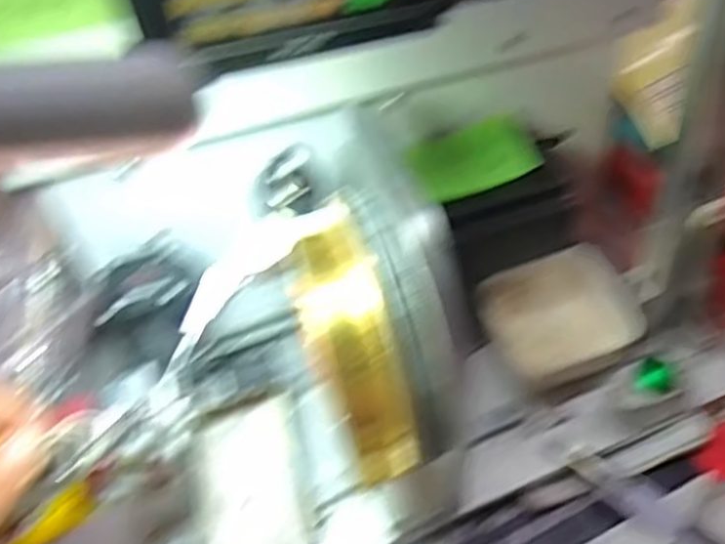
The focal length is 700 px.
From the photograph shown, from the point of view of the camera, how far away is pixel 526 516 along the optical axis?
15.51 inches

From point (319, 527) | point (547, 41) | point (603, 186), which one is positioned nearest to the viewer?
point (547, 41)

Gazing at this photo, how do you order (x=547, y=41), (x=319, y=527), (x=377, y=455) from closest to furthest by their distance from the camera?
(x=377, y=455) → (x=547, y=41) → (x=319, y=527)

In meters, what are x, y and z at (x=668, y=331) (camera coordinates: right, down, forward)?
(0.199, 0.038, 0.438)

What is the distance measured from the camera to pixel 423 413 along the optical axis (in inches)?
10.45

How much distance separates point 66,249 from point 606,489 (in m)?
0.33

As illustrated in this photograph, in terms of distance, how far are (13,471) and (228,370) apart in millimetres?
138

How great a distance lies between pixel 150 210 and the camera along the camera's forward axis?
418 millimetres

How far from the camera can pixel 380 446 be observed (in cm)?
28.8

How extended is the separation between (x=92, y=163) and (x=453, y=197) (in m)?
0.19

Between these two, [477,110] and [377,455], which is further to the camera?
[477,110]

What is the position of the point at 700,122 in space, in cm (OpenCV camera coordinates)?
(16.5, -7.3, 31.5)

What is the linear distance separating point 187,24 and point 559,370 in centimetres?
27.1

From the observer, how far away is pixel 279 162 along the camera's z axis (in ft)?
0.94

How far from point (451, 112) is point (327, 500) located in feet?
0.75

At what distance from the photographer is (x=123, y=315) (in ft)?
1.32

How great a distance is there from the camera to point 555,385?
0.41 meters

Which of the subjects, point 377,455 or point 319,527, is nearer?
point 377,455

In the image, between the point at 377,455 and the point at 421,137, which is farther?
the point at 421,137

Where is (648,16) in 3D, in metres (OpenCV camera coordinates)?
(0.158, -0.141, 0.351)

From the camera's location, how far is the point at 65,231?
0.42m

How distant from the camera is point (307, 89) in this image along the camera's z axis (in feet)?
1.16

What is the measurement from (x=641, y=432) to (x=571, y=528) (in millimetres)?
68
